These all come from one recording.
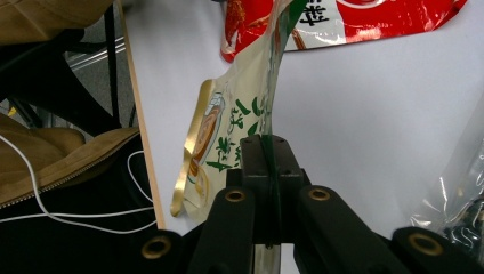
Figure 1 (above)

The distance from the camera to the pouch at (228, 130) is 6.3 in.
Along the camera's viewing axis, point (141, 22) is 11.1 in out.
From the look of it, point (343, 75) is 8.4 in from the camera.
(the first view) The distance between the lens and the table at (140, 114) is 9.8 in.
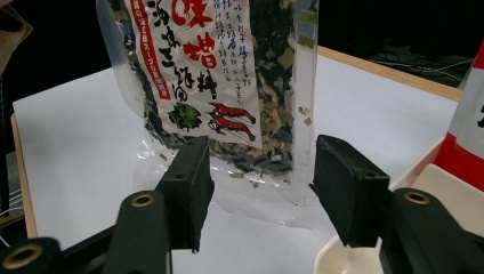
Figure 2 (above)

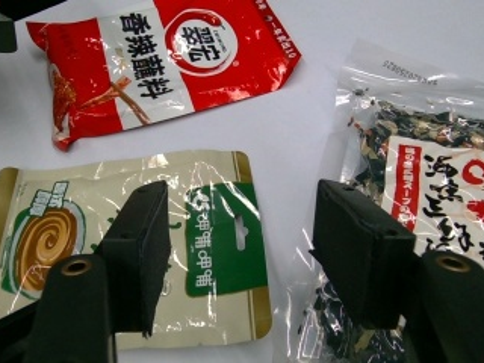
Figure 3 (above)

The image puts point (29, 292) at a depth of 7.0 in.
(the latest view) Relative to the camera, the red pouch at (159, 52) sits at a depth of 11.3 in.
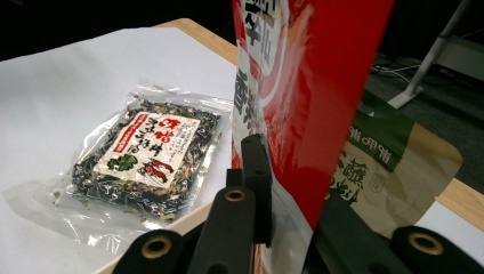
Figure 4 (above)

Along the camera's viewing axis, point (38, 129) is 14.6 in out.
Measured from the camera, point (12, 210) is 11.2 in away.
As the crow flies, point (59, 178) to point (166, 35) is 16.0 in.
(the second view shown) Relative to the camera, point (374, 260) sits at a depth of 7.9 in.
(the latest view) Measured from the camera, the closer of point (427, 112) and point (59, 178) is point (59, 178).
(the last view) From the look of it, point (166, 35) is 23.2 in from the camera.
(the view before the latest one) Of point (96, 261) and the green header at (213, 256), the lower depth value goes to point (96, 261).
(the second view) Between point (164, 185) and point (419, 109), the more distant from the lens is point (419, 109).
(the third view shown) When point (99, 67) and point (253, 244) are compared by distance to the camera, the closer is point (253, 244).
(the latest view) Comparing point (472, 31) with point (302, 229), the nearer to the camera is point (302, 229).
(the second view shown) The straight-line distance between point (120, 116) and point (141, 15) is 9.7 in.
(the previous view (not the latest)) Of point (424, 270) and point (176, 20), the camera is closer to point (424, 270).
